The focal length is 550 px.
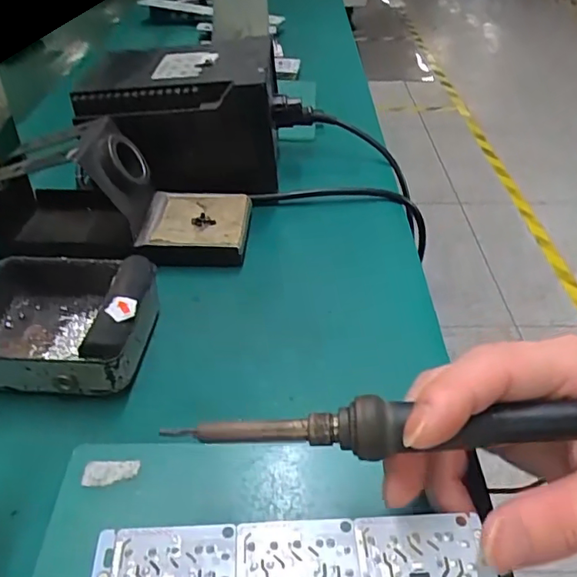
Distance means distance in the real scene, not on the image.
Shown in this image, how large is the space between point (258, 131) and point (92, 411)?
0.223m

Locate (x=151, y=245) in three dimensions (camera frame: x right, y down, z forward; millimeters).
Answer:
(-87, -28, 351)

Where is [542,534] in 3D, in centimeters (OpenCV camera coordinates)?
(8.3, 8.0, 18.0)

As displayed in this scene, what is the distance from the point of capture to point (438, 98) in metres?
2.455

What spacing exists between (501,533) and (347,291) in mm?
178

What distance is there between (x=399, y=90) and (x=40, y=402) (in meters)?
2.384

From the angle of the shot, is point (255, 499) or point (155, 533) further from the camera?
point (255, 499)

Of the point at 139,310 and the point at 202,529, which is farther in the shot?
the point at 139,310

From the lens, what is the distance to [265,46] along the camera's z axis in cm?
43.1

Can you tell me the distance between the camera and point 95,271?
1.055ft

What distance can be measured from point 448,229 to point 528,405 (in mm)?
1590

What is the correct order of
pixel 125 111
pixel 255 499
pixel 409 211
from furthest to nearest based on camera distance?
pixel 409 211 > pixel 125 111 > pixel 255 499

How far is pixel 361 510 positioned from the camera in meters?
0.227

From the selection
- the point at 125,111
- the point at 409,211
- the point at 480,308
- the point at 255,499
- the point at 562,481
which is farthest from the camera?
the point at 480,308

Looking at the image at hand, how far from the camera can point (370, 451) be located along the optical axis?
19.5 centimetres

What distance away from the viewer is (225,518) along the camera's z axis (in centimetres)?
22.5

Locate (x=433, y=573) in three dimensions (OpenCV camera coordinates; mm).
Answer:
(49, 97, 187)

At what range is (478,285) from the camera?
147.3cm

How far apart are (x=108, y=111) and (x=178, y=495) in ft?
0.880

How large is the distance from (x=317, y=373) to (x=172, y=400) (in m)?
0.075

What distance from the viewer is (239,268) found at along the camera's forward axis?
1.172 ft

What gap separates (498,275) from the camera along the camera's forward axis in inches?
64.70
